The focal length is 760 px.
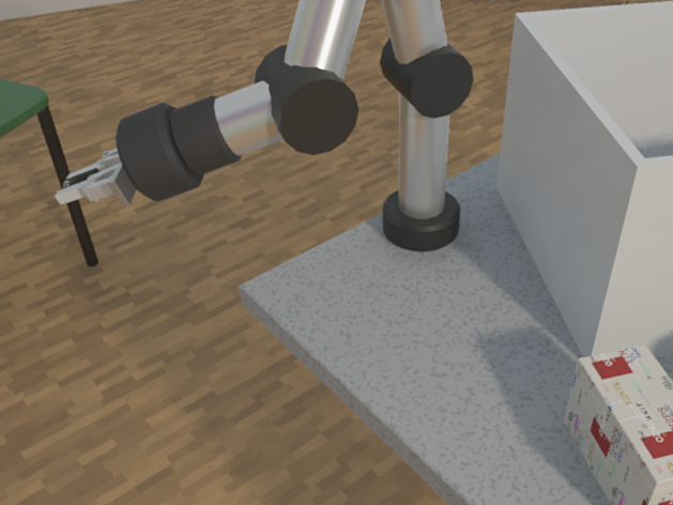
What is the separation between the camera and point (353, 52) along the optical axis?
277.6 cm

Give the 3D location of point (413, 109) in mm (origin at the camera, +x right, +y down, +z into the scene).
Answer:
(76, -141, 741)

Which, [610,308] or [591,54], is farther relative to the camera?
[591,54]

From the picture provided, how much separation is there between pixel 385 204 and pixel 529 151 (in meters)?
0.167

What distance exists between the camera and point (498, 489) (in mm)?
597

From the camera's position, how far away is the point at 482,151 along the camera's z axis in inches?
87.39

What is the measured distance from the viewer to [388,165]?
85.90 inches

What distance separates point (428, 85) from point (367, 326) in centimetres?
24.1

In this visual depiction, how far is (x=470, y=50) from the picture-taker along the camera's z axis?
2.756 meters

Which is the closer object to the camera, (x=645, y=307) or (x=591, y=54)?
(x=645, y=307)

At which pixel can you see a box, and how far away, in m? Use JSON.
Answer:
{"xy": [644, 441], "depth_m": 0.530}

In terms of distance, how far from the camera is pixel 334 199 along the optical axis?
206.1 centimetres

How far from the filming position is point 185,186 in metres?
0.642

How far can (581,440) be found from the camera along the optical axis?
0.614 metres

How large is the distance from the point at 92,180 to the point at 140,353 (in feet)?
3.468

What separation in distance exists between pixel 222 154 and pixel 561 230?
33.0 cm

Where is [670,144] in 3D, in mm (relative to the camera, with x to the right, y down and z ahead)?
(407, -131, 901)
